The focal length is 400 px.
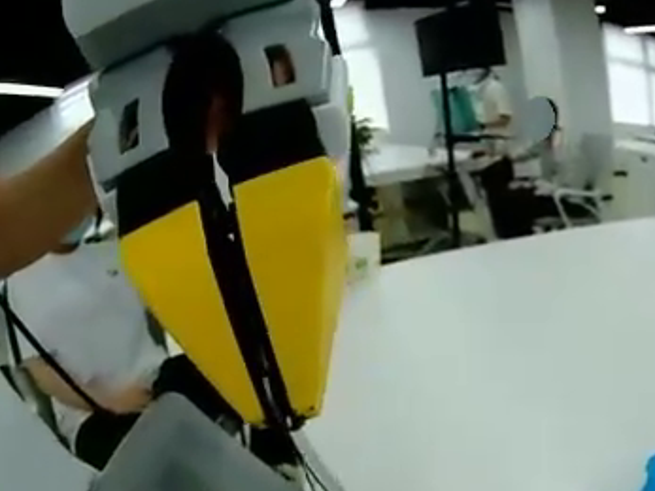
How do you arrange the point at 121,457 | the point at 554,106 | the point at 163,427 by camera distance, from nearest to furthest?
the point at 121,457
the point at 163,427
the point at 554,106

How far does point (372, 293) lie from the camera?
0.679 metres

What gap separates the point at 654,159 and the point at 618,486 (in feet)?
10.426

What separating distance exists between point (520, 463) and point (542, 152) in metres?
2.180

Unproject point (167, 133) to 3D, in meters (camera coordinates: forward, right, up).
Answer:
(0.096, -0.041, 0.031)

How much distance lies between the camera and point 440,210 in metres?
2.543

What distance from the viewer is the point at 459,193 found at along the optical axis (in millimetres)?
2331

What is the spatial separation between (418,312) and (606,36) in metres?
5.529

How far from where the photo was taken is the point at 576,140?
1956 millimetres

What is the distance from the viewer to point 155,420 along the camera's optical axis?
0.249 m

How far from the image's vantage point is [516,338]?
0.466m

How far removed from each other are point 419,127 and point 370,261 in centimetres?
406.1

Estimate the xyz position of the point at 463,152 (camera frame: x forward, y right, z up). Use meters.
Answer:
(2.272, 0.791, 0.590)

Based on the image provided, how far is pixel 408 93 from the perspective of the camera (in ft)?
14.122

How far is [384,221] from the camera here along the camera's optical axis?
3.273 meters

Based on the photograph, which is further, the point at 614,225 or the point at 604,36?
the point at 604,36

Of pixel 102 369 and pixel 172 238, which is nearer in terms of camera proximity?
pixel 172 238

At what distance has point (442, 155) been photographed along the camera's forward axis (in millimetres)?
2304

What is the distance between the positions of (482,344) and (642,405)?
221 mm

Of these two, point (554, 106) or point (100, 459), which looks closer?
point (100, 459)

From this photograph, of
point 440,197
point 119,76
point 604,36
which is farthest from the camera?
point 604,36

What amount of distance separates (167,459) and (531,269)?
0.651 meters

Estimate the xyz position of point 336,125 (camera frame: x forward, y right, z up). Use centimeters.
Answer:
(9.1, 0.2, 2.8)
